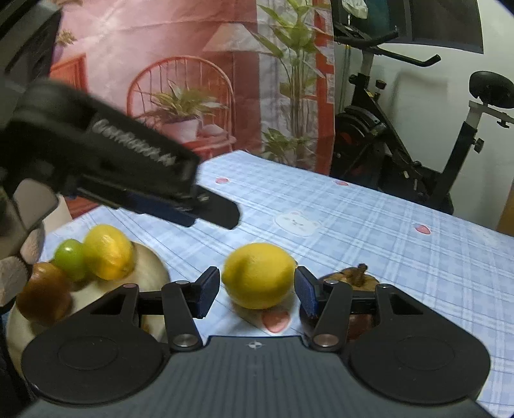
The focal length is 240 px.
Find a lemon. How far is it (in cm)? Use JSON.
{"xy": [257, 276], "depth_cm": 17.0}
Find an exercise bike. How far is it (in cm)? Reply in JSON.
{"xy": [365, 132], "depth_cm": 99.0}
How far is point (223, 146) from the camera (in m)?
0.92
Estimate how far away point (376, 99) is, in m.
0.91
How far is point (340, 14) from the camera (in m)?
1.11
